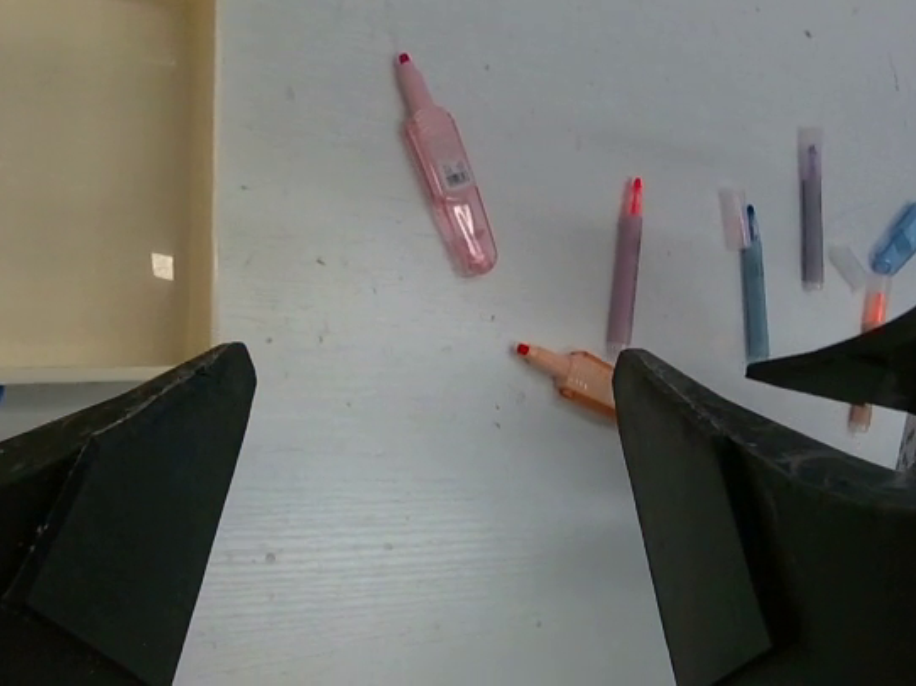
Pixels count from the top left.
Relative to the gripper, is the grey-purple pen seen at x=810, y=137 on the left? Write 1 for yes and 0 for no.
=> 0
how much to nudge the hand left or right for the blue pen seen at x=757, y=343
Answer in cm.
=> 20.1 to the right
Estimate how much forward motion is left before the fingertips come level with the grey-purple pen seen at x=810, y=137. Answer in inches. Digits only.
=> 12.3
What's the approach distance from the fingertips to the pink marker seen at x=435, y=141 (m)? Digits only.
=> 0.186
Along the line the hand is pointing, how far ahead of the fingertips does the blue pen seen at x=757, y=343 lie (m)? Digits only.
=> 0.162
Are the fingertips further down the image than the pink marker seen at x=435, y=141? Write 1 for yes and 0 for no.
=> 1
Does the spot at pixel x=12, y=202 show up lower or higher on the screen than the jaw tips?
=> higher
